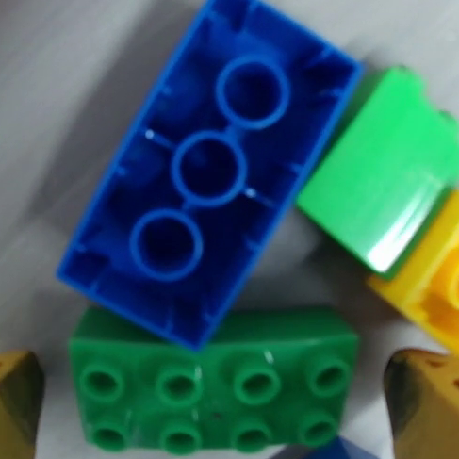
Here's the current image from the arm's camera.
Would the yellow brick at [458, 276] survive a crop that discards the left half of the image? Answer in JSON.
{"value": "yes"}

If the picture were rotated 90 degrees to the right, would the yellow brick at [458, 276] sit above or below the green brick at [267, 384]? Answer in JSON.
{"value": "below"}

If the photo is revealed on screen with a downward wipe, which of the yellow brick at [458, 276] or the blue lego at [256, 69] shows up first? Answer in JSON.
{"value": "the blue lego"}

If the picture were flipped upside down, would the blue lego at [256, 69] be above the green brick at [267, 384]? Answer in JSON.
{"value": "no"}

